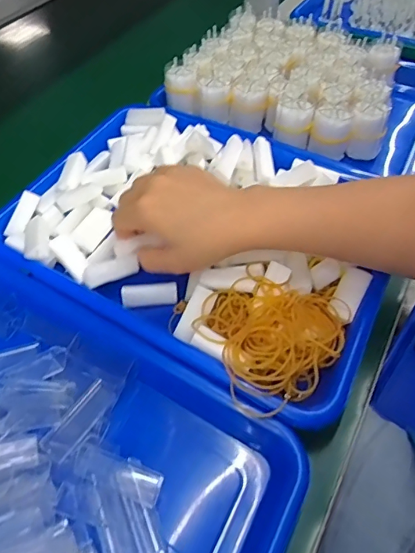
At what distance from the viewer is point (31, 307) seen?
1.248 feet

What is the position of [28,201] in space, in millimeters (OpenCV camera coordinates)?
(-170, -72, 420)

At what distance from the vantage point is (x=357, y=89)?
19.17 inches

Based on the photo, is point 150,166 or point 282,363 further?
point 150,166

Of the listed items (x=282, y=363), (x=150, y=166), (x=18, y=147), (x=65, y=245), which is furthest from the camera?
(x=18, y=147)

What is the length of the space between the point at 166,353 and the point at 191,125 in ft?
0.87

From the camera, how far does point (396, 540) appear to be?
1.491 feet

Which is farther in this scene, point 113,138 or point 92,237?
point 113,138

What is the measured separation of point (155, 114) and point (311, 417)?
346 mm

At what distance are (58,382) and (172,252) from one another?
0.410ft

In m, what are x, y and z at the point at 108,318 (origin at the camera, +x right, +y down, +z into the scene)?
(-0.078, 0.031, 0.362)

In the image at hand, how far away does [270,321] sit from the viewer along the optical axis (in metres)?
0.35

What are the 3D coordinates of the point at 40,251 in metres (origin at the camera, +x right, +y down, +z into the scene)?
(-0.142, -0.022, 0.384)

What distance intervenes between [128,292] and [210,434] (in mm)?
125

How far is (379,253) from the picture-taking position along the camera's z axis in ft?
1.09

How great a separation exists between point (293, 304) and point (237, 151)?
170 mm

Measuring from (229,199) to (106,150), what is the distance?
0.715 feet

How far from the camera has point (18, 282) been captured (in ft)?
1.26

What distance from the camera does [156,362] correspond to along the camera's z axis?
1.135 feet

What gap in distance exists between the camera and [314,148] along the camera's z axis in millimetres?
513

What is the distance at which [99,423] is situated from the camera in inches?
13.06

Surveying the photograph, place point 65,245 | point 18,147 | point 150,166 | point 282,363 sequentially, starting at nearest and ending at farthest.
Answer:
point 282,363, point 65,245, point 150,166, point 18,147
